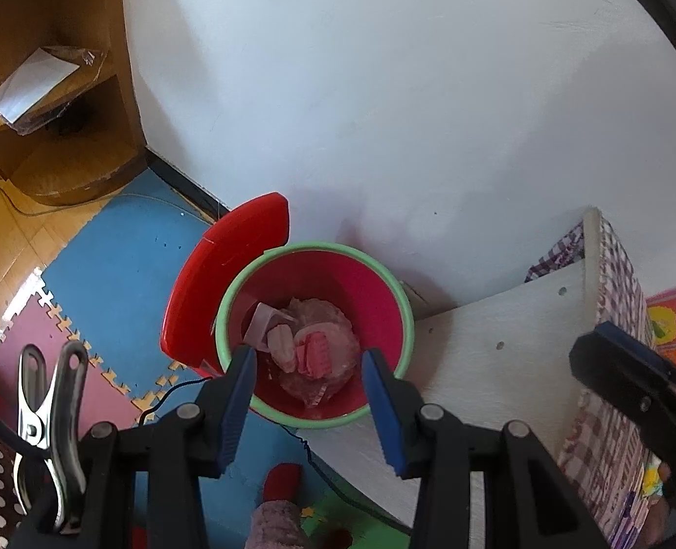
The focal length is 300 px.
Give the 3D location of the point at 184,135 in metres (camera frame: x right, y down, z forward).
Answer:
(-0.350, -0.329, 0.579)

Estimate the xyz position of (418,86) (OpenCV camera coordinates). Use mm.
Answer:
(95, -207, 277)

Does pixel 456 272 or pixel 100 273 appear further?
pixel 100 273

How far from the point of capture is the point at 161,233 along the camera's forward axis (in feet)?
2.57

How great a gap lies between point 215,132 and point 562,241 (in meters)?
0.62

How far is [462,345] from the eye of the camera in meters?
0.42

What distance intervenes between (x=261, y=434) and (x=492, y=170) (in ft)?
2.66

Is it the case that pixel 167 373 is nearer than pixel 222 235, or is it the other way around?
pixel 222 235

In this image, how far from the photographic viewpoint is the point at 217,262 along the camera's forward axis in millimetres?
374

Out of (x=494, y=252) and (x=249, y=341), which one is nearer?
(x=494, y=252)

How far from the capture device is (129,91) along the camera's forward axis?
0.50 metres

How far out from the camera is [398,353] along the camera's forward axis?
0.38 m

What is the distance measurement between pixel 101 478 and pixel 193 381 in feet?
2.56

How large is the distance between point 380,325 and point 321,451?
0.30m

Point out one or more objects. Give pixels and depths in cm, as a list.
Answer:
- floor mats [114,256]: 70.9 cm

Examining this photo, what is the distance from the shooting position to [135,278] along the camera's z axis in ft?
2.36

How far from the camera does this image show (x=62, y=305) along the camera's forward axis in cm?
60.3

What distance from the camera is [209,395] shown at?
0.266 feet
